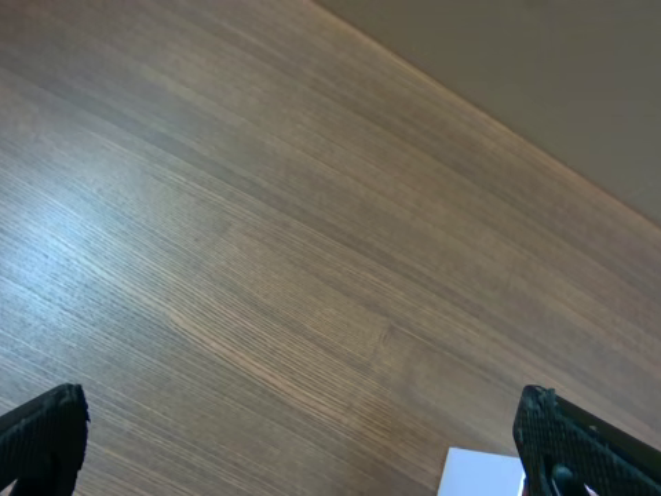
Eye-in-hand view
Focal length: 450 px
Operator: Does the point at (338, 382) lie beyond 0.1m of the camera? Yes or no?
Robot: Yes.
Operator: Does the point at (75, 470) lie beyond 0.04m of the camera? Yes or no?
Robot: Yes.
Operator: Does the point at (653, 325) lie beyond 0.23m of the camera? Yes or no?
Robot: Yes.
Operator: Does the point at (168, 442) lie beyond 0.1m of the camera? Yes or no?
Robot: Yes.
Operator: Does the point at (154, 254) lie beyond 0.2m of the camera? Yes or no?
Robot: Yes.
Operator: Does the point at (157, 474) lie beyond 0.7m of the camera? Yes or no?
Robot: No.
